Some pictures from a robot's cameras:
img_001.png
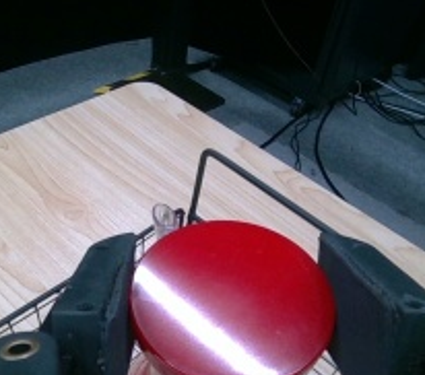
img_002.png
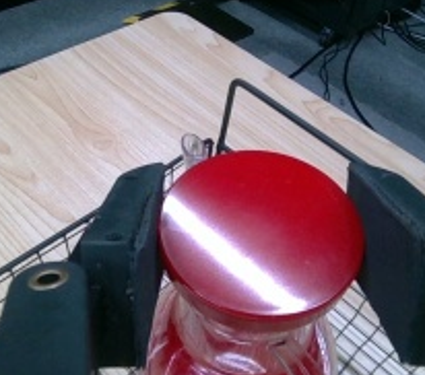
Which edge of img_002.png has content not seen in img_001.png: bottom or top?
Bottom.

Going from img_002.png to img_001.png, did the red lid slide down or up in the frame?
Down.

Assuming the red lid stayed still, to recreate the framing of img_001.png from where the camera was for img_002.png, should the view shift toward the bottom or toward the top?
Toward the top.

